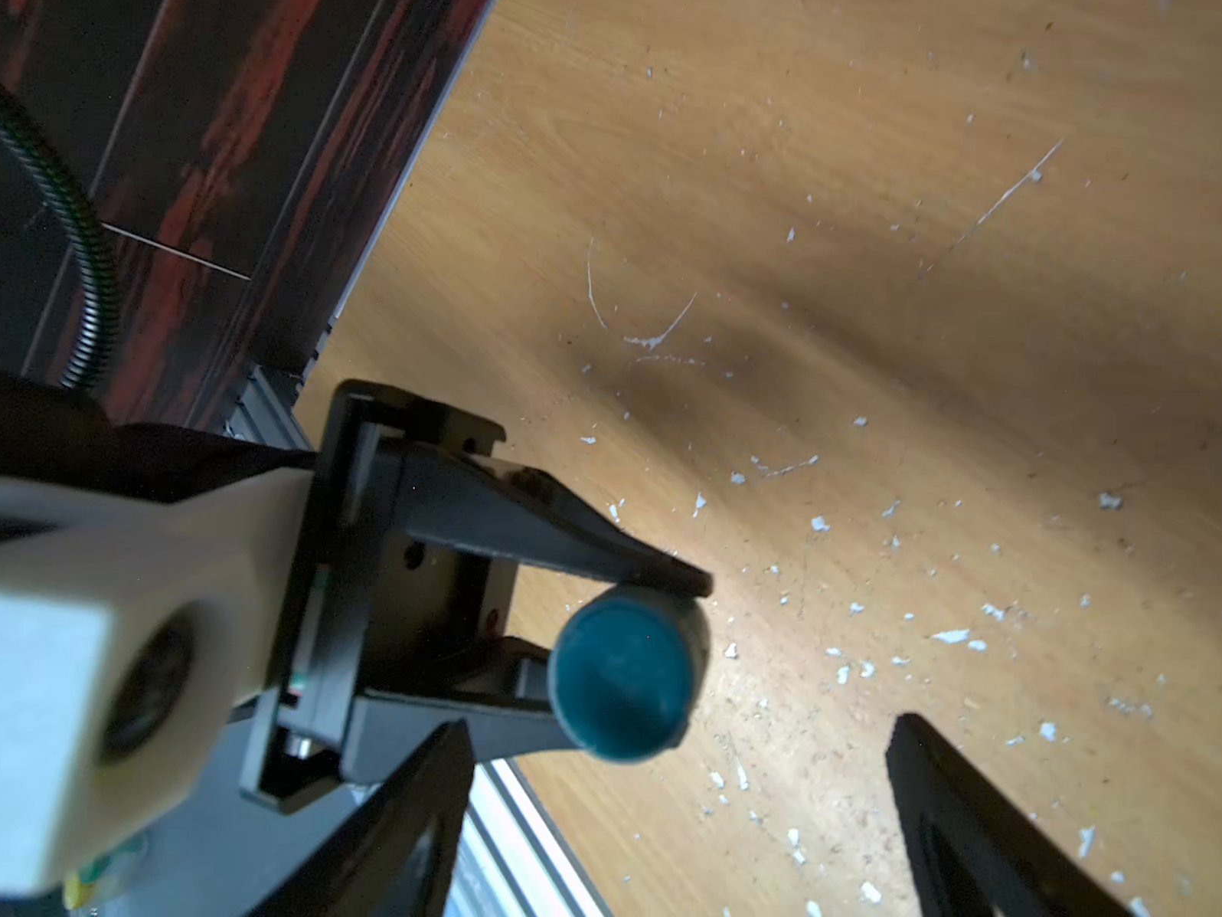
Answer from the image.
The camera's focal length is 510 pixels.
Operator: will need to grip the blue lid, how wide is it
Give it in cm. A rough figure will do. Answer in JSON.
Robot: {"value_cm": 3}
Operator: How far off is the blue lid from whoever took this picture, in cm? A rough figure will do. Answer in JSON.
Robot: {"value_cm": 10}
